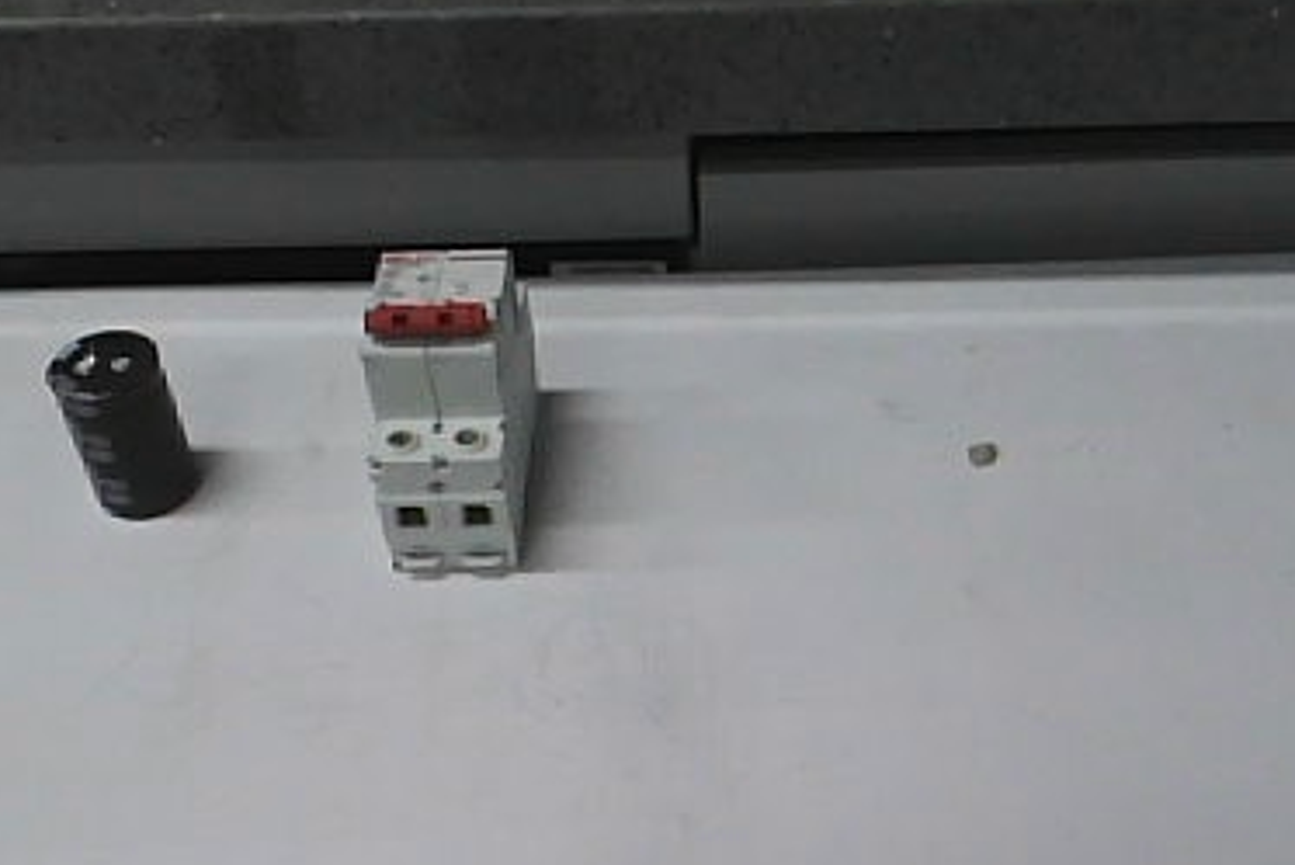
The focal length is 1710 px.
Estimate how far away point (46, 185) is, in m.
0.555
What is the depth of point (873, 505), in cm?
48.0
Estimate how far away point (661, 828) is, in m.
0.406
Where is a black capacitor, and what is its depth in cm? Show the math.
Location: (109, 387)
Endpoints: (90, 338), (165, 510)
Size in pixels = √((165 − 90)² + (510 − 338)²) = 188 px
True size ≈ 5.1 cm
Depth = focal length × true size ÷ size in pixels = 1710 × 5.1 ÷ 188 = 46.4 cm
